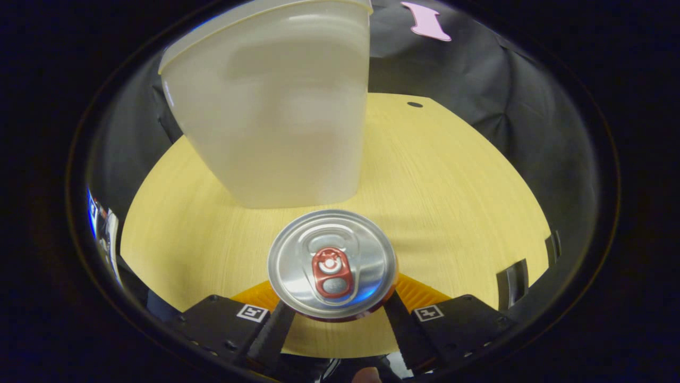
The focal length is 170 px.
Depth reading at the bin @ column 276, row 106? roughly 10.4cm
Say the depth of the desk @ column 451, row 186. roughly 22.3cm
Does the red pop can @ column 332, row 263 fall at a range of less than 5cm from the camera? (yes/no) no
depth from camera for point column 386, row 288 roughly 7.8cm
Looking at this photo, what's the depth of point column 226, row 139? roughly 11.8cm
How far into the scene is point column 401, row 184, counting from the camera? roughly 23.1cm
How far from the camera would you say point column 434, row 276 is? roughly 14.4cm
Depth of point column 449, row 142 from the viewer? roughly 30.1cm
